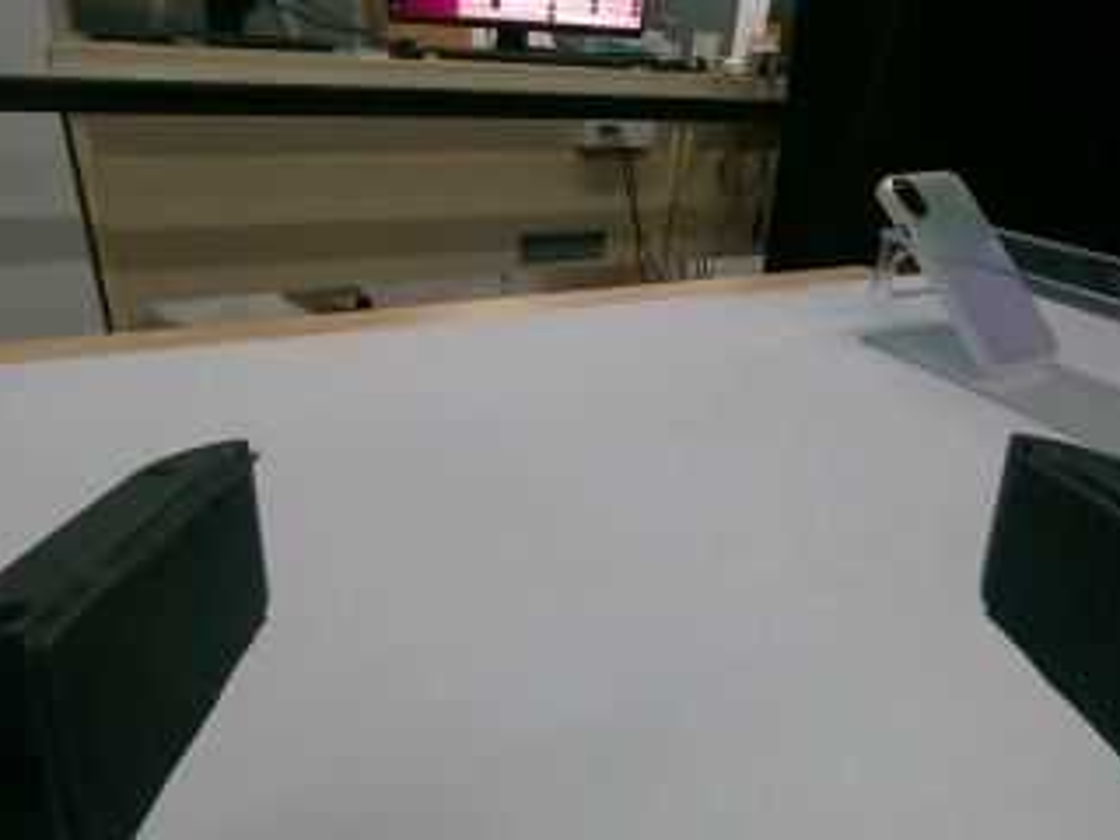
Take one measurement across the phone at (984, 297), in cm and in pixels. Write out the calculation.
Actual span ≈ 14.8 cm
Opposite edges: (912, 175), (1028, 371)
Apparent span = √((1028 - 912)² + (371 - 175)²) = 228 px
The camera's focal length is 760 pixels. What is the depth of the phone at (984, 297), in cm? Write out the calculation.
Depth = focal length × actual span / apparent span = 760 × 14.8 / 228 = 49.3 cm
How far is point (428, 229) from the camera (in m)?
1.513
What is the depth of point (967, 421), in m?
0.402
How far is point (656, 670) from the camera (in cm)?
22.7
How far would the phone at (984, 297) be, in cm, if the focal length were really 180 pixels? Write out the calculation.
Depth = focal length × actual span / apparent span = 180 × 14.8 / 228 = 11.7 cm
